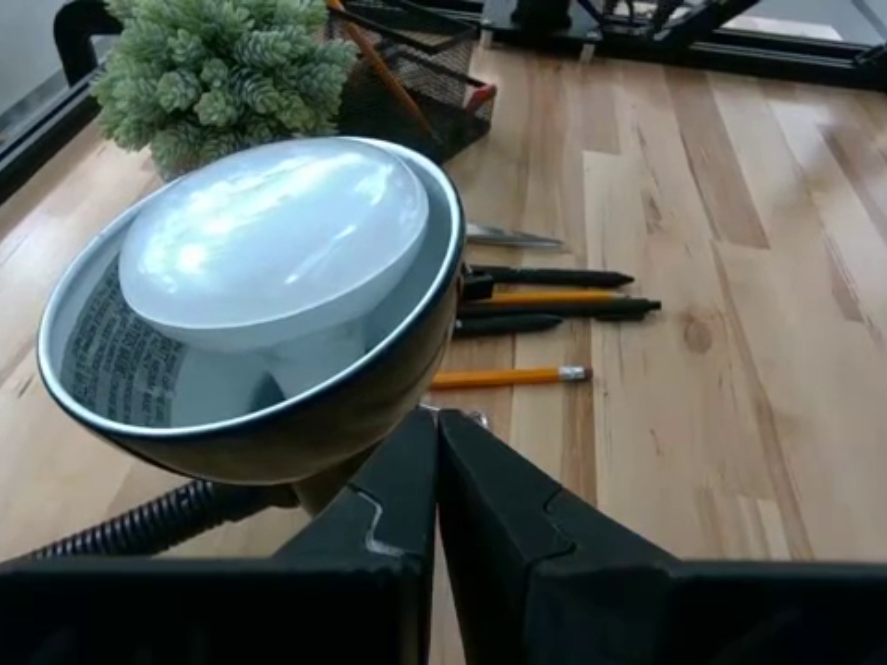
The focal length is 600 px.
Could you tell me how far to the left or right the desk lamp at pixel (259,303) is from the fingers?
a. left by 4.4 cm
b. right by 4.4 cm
a
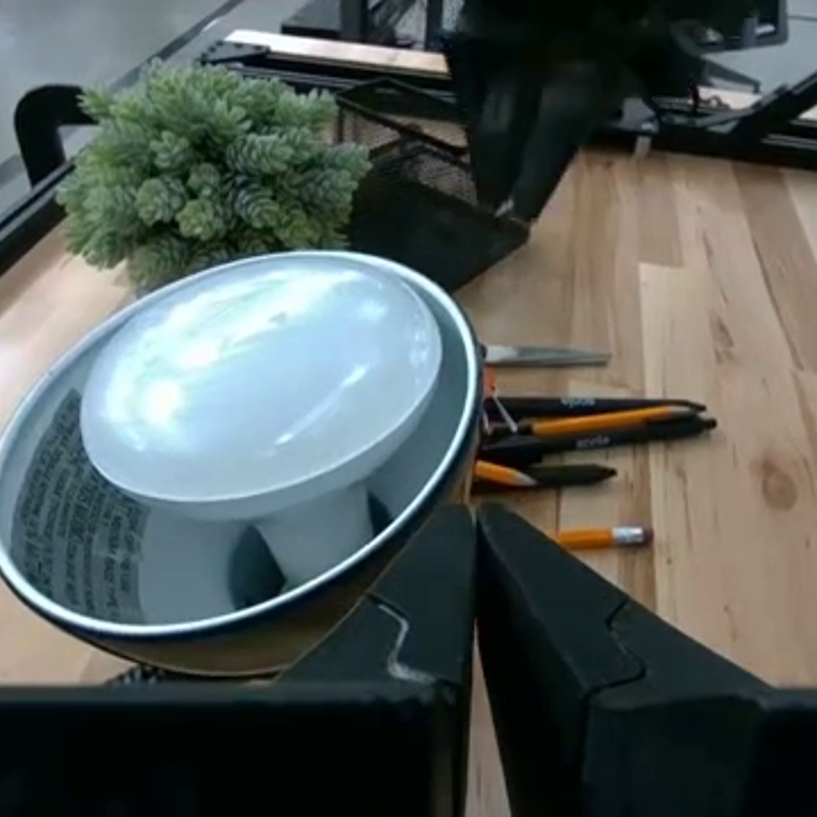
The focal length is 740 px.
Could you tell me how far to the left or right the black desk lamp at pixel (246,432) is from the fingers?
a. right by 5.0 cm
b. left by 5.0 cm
b
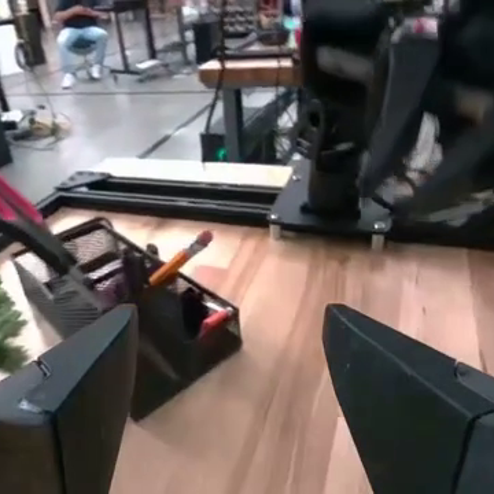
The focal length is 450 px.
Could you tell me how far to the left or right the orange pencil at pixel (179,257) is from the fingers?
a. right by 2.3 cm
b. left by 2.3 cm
b
